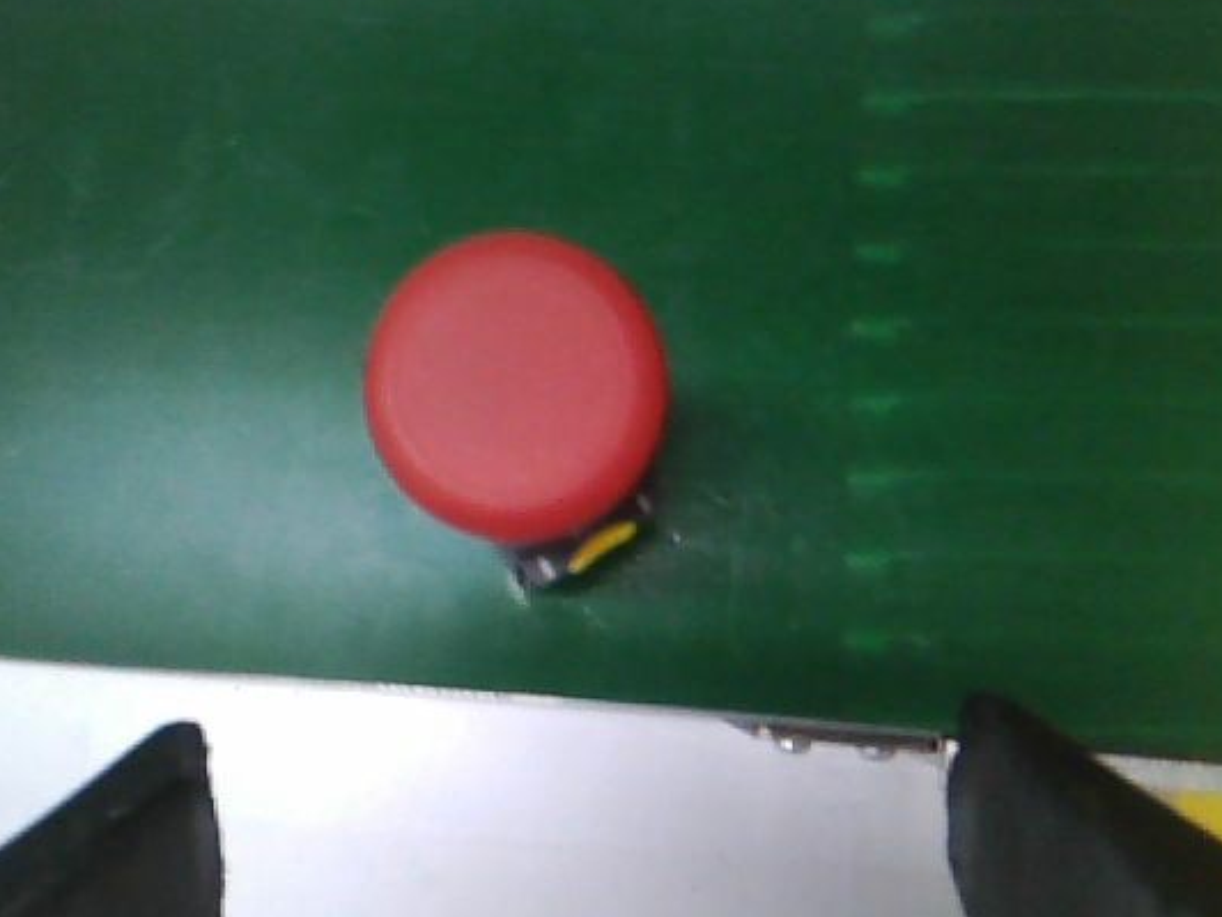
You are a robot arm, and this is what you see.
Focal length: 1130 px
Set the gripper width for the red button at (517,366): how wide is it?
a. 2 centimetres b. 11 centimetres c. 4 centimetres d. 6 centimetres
c
